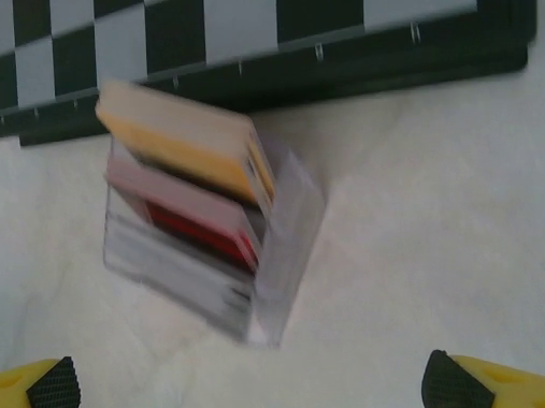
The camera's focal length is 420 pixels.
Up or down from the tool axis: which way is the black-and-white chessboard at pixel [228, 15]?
Up
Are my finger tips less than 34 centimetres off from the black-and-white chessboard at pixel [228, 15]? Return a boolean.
True
